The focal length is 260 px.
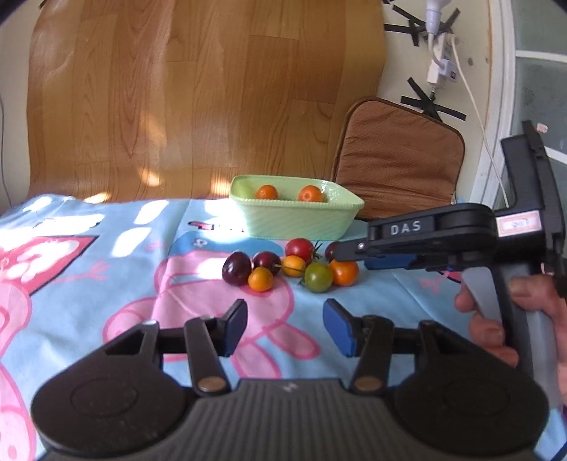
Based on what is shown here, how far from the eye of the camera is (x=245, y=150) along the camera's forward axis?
0.483 meters

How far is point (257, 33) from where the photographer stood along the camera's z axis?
359mm

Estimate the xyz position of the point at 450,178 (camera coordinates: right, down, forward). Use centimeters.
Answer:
(43.3, -17.6, 60.4)

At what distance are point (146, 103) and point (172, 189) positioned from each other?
18.0 centimetres

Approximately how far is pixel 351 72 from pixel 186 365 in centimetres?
52.7

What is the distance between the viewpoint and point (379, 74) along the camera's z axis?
43.2 centimetres

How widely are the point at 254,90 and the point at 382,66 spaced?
0.263 m

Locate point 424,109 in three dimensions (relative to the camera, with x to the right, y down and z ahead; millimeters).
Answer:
(319, -319, 508)

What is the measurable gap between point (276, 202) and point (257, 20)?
363mm

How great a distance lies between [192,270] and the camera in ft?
0.804

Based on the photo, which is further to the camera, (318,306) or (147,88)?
(147,88)

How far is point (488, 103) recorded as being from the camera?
0.532 m

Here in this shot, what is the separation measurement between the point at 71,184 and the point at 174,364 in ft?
1.656

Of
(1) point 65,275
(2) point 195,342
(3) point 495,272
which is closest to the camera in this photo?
(2) point 195,342

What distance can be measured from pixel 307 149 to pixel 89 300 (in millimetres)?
461

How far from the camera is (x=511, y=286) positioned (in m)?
0.110

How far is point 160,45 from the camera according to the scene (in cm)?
33.5

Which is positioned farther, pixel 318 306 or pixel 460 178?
pixel 460 178

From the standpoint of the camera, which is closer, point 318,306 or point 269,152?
point 318,306

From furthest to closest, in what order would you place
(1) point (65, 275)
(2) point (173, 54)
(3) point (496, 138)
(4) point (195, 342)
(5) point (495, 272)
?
(3) point (496, 138) → (2) point (173, 54) → (1) point (65, 275) → (5) point (495, 272) → (4) point (195, 342)

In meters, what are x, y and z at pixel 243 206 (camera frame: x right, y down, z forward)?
(-0.053, -0.043, 0.300)

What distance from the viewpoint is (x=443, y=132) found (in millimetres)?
532

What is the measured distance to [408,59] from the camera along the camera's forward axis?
0.450m
